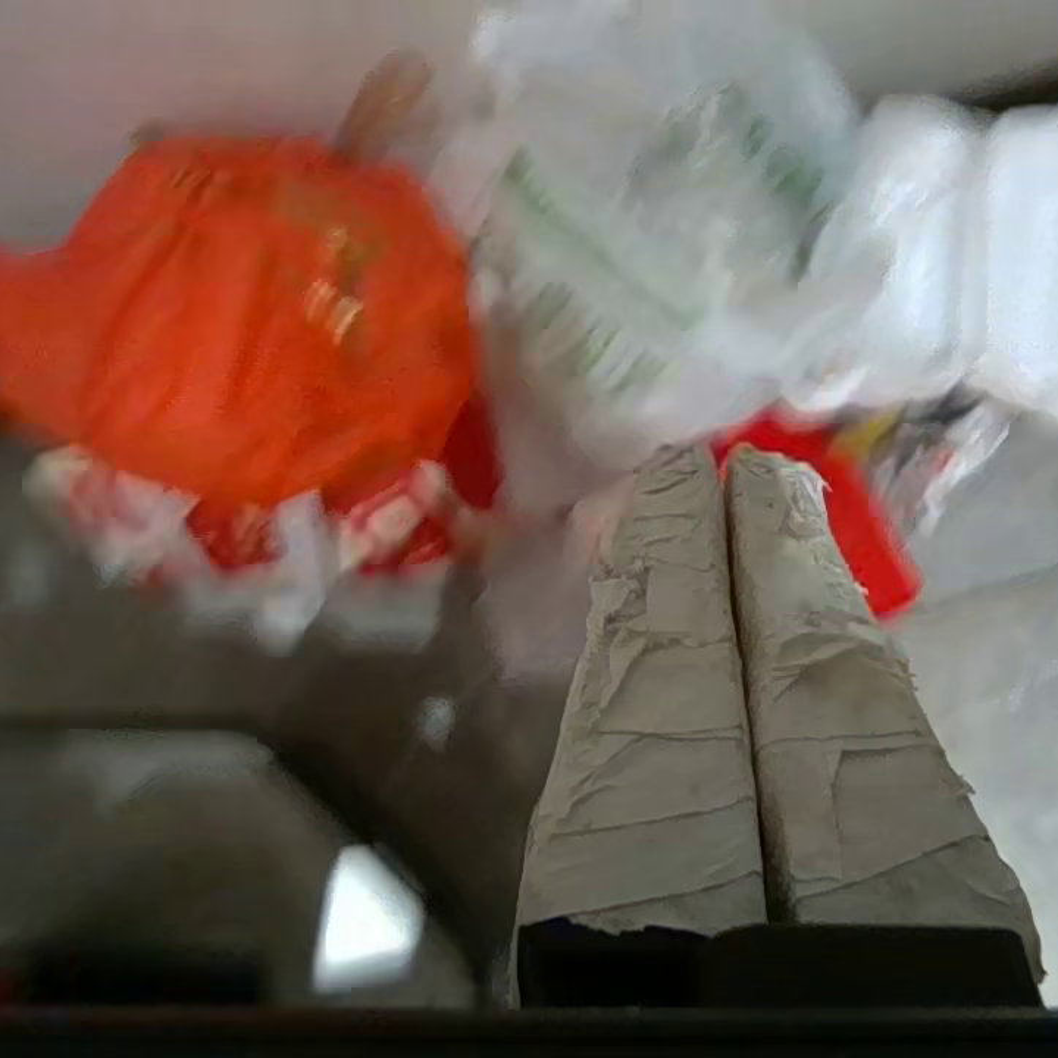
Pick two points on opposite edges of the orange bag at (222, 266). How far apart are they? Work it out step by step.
Real size ≈ 18.7 cm
Endpoints: (219, 502), (225, 138)
Size in the image = √((225 - 219)² + (502 - 138)²) = 364 px
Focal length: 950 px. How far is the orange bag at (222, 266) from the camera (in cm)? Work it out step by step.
Distance = focal length × real size / size in the image = 950 × 18.7 / 364 = 48.8 cm
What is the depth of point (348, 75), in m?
0.53
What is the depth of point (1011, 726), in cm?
68.0
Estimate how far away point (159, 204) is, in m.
0.47
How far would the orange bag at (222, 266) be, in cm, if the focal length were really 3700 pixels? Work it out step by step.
Distance = focal length × real size / size in the image = 3700 × 18.7 / 364 = 190.1 cm
